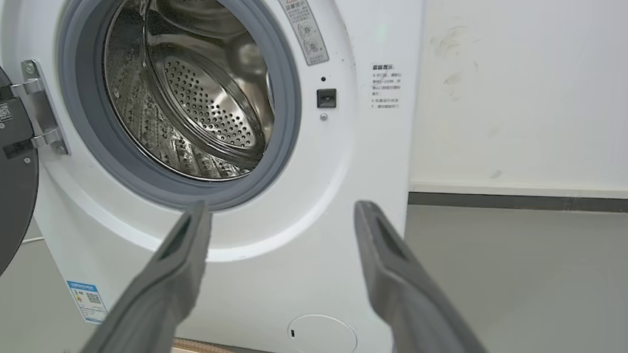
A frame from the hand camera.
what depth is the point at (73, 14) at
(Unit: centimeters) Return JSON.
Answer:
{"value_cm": 43.0}
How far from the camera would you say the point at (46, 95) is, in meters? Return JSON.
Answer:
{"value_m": 0.483}
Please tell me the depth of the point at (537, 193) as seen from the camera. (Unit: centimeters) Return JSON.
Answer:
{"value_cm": 103.7}
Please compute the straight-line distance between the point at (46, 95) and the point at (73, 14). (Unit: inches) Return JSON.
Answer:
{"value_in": 5.1}
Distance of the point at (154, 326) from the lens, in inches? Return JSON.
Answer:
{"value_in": 2.7}
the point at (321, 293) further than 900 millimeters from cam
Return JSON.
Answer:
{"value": false}
